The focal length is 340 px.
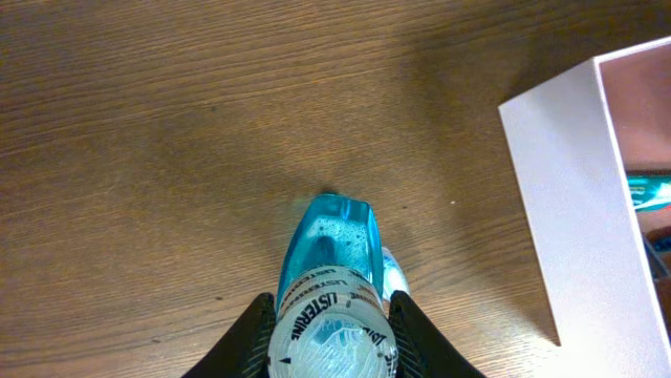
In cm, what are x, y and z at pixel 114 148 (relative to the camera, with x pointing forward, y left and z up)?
(25.7, 16.9, 3.1)

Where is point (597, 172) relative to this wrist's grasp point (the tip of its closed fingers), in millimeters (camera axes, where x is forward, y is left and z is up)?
(79, -136, 43)

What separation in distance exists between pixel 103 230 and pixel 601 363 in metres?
0.357

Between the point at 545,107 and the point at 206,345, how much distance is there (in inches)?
11.11

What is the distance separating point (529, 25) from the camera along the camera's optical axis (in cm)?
25.7

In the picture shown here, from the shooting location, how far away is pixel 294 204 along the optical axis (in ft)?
0.841

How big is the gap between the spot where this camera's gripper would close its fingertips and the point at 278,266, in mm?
167

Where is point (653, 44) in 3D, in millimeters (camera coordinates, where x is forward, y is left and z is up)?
(169, -159, 73)

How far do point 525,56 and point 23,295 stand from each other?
0.422 m

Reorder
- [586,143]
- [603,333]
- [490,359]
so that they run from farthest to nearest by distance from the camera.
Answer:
[490,359]
[603,333]
[586,143]

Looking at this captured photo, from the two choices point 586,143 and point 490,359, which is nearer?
point 586,143

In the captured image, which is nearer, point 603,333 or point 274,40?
point 603,333

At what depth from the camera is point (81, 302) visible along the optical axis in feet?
0.837

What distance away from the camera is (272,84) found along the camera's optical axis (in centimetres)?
25.8

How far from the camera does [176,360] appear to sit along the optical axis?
0.833 ft

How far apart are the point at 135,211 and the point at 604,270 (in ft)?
1.019

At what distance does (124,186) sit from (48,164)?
61 mm

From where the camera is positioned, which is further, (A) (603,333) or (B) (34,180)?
(B) (34,180)

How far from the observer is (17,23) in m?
0.259

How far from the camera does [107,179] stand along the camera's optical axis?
257 mm

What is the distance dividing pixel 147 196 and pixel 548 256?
0.298 m

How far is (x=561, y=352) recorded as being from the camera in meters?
0.253

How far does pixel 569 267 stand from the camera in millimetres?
218

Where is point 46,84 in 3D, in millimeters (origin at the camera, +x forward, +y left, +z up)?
(258, 223, 81)

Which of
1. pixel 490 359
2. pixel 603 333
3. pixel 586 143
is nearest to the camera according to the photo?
pixel 586 143

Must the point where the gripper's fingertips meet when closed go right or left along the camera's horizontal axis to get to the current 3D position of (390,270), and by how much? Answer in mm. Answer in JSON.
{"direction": "right", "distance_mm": 38}

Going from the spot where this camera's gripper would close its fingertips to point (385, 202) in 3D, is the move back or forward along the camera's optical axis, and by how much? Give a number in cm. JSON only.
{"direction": "forward", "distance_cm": 16.1}
